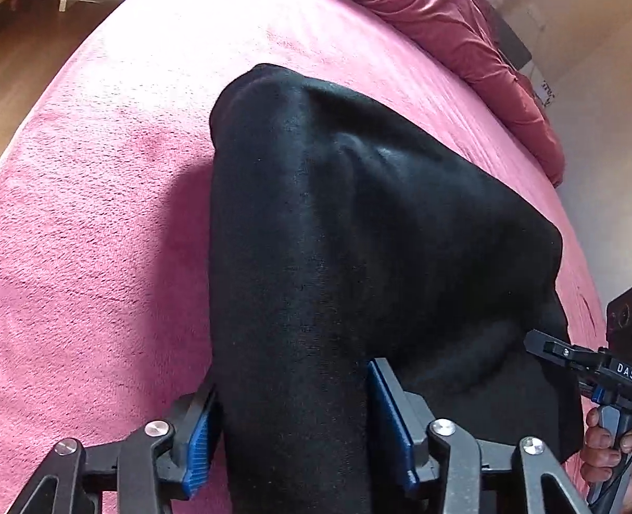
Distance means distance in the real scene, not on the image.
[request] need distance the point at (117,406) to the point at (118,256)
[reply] 6.9 centimeters
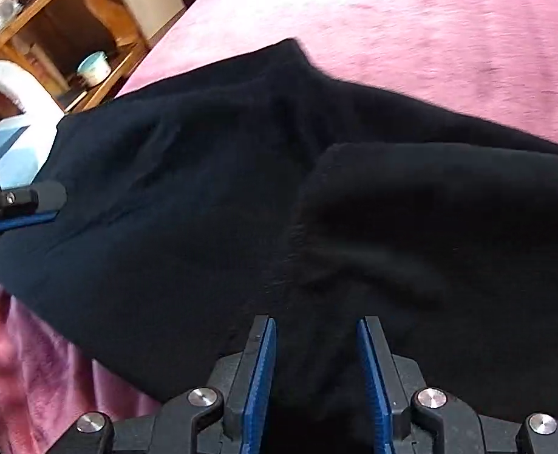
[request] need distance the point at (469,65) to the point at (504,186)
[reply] 12.9 centimeters
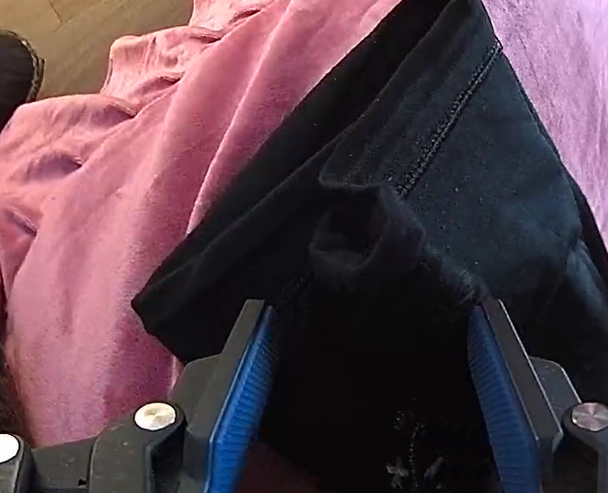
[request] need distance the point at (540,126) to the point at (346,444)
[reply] 18.8 centimeters
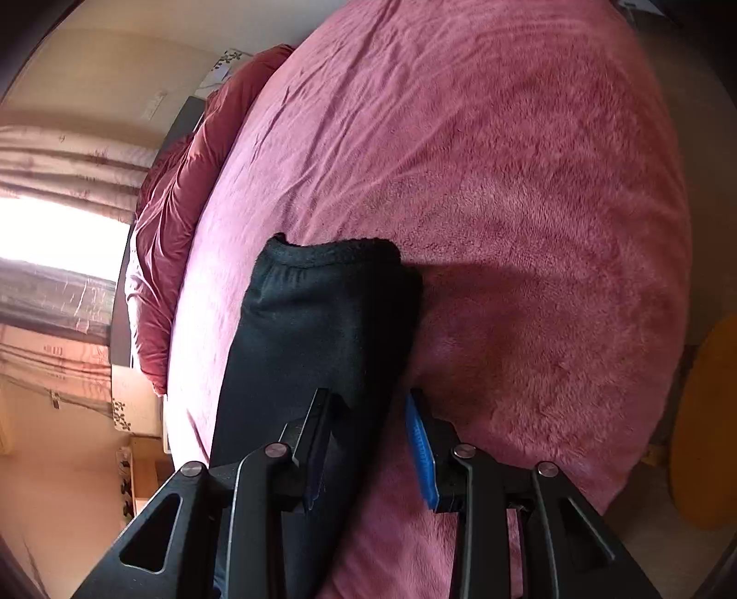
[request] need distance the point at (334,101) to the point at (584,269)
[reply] 31.0 centimeters
